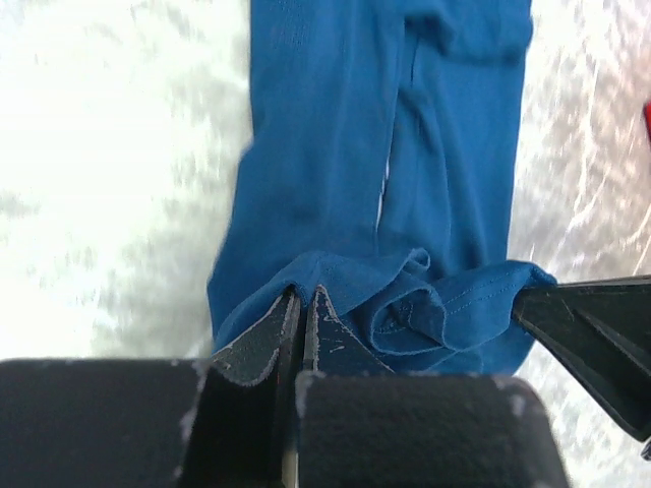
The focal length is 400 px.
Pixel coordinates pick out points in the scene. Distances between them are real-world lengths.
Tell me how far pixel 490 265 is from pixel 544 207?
0.14 meters

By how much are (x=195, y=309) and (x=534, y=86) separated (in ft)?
0.95

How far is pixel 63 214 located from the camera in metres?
0.17

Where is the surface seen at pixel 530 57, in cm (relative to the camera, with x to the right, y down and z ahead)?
(15.5, -14.2, 29.5)

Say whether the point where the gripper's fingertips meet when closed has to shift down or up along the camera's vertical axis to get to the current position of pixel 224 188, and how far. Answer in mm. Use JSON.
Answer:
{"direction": "up", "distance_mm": 47}

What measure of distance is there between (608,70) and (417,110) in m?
0.22

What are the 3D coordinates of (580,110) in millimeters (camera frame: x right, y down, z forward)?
(212, -113, 325)

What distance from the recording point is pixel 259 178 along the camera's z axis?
0.663 feet

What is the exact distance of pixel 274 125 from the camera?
0.20 metres

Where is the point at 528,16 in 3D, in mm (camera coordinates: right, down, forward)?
(142, -160, 273)

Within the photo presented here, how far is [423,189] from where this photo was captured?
0.25m

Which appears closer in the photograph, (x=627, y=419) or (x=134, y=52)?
(x=627, y=419)

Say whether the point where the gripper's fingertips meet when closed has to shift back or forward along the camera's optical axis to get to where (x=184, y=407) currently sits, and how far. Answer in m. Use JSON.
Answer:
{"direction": "back", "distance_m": 0.117}

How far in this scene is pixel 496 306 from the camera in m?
0.19

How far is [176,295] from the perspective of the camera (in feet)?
0.63

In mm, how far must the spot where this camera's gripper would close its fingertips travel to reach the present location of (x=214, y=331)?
72

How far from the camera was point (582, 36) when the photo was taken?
322 millimetres

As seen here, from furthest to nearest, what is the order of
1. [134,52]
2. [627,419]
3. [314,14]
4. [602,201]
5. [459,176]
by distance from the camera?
[602,201] > [459,176] > [314,14] > [134,52] > [627,419]

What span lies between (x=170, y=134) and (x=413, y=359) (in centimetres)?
15.7

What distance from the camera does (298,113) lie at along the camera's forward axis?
20.8cm

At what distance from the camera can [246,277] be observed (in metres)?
0.20

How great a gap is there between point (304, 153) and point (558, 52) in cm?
24.3

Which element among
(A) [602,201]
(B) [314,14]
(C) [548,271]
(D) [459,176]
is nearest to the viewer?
(B) [314,14]

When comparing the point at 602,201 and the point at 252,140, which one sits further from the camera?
the point at 602,201

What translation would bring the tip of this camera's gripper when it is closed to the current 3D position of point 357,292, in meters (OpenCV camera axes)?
(0.019, 0.000, 0.009)

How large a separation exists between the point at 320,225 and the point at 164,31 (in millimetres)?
119
